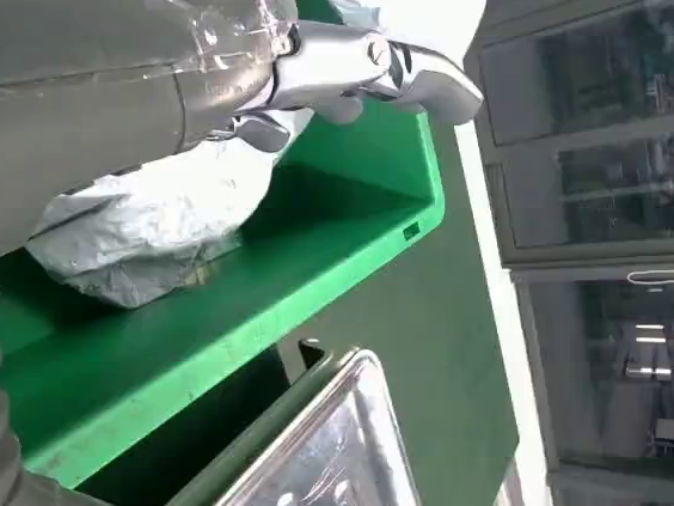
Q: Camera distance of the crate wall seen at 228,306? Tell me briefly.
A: 9 inches or so.
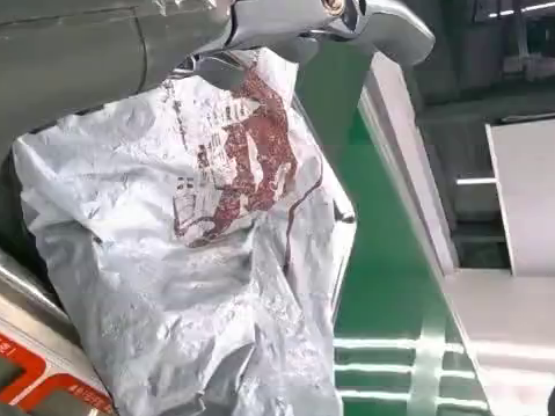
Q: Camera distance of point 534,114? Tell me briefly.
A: 113 inches or so.
